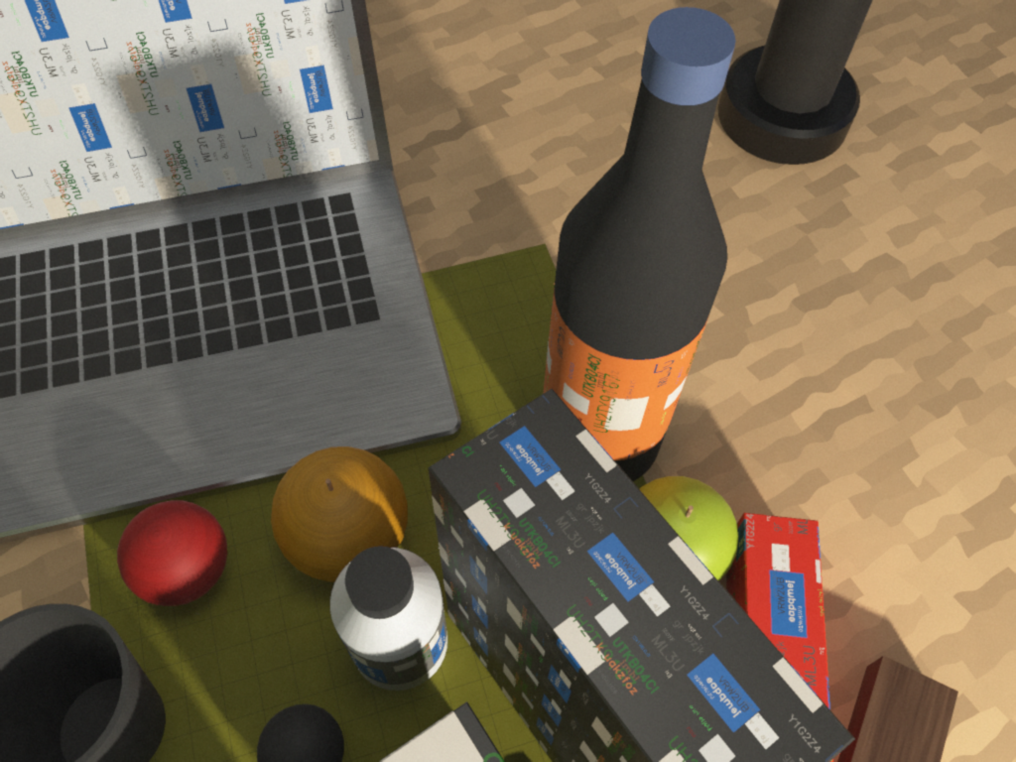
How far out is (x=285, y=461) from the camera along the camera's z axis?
549mm

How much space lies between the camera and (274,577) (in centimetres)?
52.6

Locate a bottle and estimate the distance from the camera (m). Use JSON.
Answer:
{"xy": [644, 251], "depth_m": 0.377}

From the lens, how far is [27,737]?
44.9cm

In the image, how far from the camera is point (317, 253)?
0.626 meters

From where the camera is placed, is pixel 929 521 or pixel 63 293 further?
pixel 63 293

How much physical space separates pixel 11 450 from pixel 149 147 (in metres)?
0.214

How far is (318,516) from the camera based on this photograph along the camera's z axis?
1.557 ft

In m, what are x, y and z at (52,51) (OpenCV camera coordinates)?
(-0.276, -0.200, 0.558)

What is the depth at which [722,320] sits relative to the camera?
0.620 metres

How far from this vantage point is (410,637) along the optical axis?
42.9cm

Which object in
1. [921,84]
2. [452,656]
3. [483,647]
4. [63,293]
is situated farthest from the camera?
[921,84]

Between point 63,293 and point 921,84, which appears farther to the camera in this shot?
point 921,84

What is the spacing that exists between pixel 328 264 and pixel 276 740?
30.8 centimetres

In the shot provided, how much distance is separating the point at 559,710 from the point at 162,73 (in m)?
0.456

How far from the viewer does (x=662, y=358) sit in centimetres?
42.9

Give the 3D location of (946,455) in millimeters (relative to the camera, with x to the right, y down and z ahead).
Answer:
(272, 47, 572)

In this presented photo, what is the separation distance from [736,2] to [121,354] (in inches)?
22.47

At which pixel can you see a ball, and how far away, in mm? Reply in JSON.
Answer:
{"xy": [301, 736], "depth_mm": 444}
